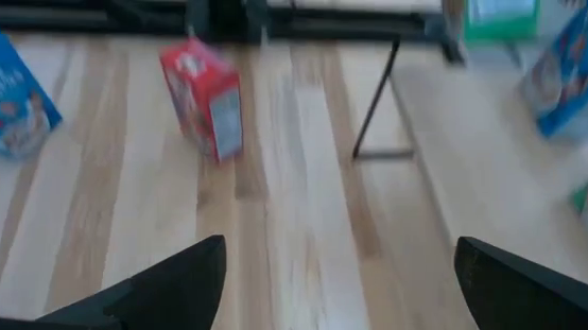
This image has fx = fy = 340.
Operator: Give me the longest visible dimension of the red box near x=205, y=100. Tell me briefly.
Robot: Around 13.6 centimeters, longest side.
